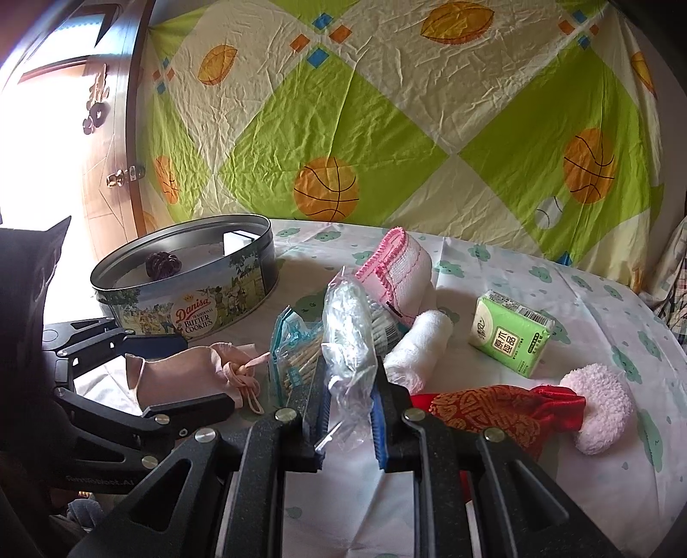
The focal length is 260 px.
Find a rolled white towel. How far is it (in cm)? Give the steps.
Location: (418, 345)
Opposite edges: (402, 338), (438, 360)
Span in the image = √((438 - 402)² + (360 - 338)²) = 42 px
Physical span ≈ 3.0 cm
Depth = focal length · physical span / span in the image = 260 · 3.0 / 42 = 18.6 cm
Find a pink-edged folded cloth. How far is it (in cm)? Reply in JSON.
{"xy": [399, 268], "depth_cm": 22.2}
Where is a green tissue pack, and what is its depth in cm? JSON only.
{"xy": [510, 338], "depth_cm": 17.7}
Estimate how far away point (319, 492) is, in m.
0.111
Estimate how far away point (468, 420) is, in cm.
11.2
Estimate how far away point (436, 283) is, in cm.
32.2
